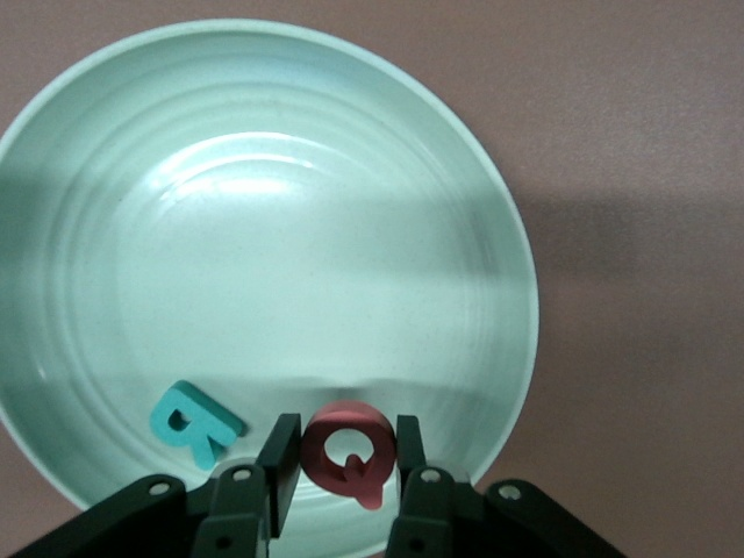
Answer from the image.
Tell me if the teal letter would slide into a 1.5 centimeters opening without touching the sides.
no
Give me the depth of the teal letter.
18.4 centimeters
